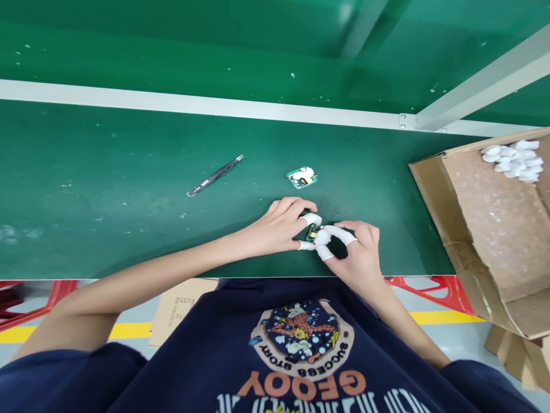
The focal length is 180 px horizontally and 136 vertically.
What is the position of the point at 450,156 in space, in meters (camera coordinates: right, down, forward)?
(0.337, -0.126, 0.321)

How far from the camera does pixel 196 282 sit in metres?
0.874

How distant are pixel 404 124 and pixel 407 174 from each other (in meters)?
0.128

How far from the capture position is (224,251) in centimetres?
25.3

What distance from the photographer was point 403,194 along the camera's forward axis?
0.314 m

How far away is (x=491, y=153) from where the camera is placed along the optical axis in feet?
1.031

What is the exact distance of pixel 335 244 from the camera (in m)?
0.296

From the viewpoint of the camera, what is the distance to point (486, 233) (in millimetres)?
319

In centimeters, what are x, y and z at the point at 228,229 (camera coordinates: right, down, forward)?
(-7.5, 5.2, 30.1)

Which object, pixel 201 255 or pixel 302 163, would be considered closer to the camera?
pixel 201 255

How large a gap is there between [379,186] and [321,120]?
0.191 m

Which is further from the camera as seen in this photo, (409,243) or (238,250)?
(409,243)

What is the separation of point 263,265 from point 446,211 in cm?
32.5

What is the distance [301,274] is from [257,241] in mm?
125

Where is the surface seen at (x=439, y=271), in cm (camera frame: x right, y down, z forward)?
(30.8, 16.1, 31.0)

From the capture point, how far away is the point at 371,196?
1.025ft

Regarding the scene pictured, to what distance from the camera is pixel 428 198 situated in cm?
30.2

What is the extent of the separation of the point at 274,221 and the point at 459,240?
30.7cm

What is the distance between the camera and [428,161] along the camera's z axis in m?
0.276

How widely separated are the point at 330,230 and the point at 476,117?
93.9cm
